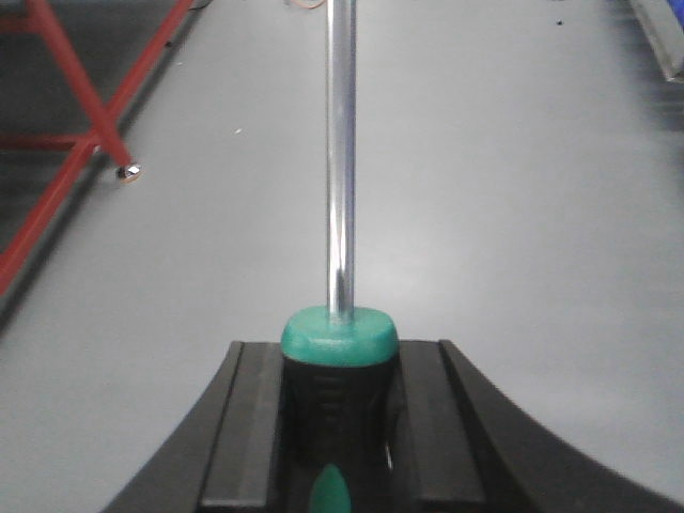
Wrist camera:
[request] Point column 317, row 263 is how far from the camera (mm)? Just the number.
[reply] 1481
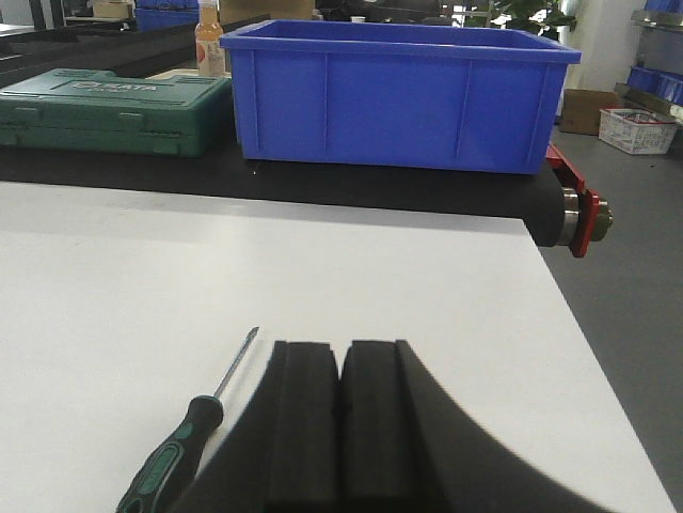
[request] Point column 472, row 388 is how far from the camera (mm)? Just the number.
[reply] 426
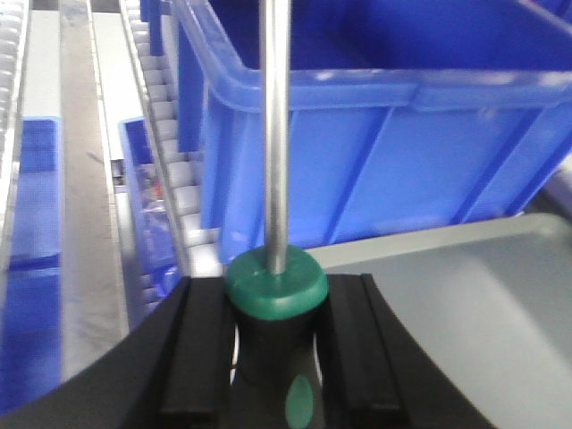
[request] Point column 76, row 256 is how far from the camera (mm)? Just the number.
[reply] 329
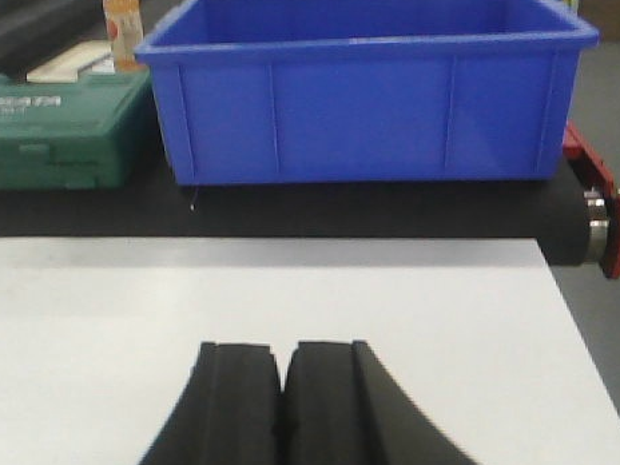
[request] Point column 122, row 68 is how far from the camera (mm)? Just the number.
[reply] 1221
